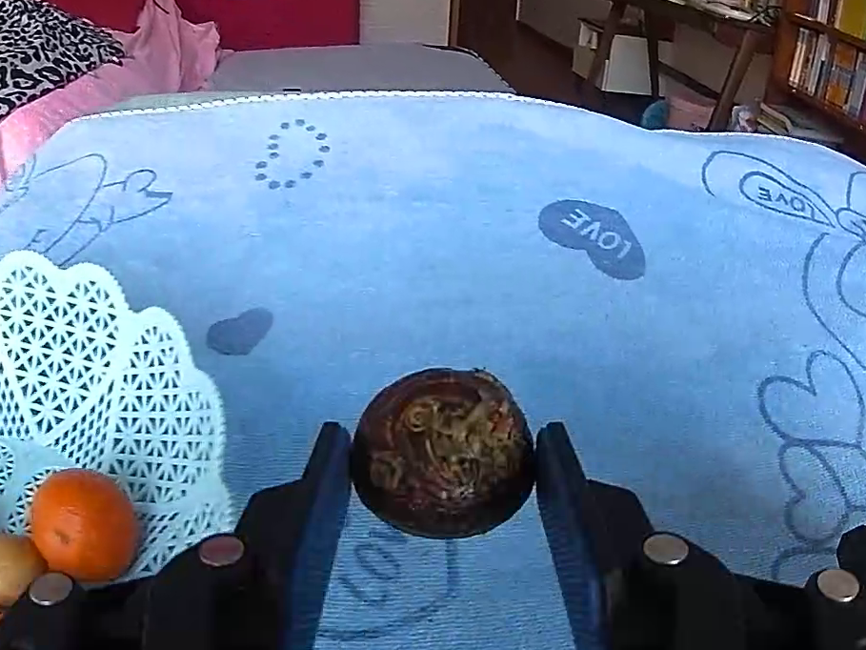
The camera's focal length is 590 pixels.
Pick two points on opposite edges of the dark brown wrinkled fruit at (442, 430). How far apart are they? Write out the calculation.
Physical size ≈ 3.7 cm
Edge pixels: (442, 368), (442, 538)
Apparent size = 538 − 368 = 170 px
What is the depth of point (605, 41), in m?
2.883
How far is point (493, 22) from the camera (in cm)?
490.4
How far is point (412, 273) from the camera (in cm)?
30.8
